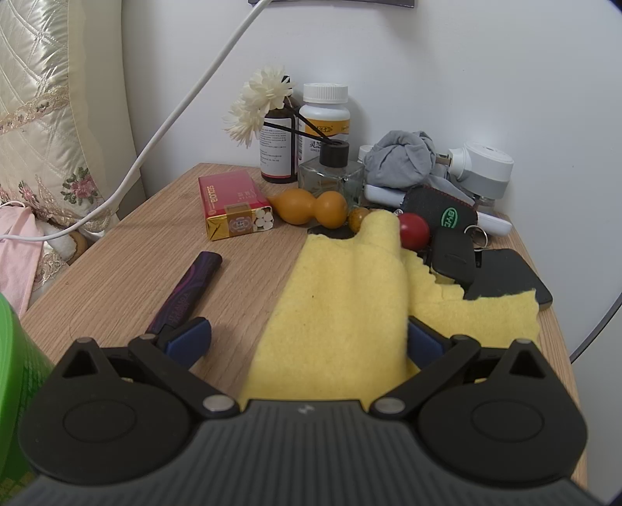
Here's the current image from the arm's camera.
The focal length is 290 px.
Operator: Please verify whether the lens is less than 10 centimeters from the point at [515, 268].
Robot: no
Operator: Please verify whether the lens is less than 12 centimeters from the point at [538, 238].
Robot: no
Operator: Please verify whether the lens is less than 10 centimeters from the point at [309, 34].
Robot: no
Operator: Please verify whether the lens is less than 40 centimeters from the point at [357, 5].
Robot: yes
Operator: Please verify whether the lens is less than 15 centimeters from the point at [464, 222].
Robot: no
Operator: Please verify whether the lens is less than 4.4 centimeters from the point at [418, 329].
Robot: no
